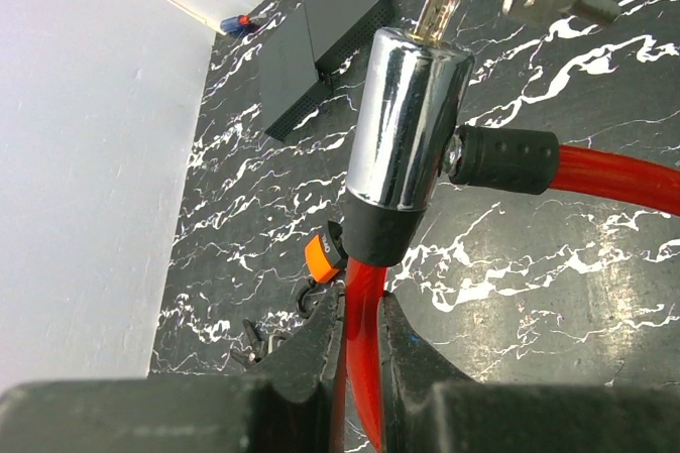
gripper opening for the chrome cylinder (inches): 0.9
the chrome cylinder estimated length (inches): 1.5
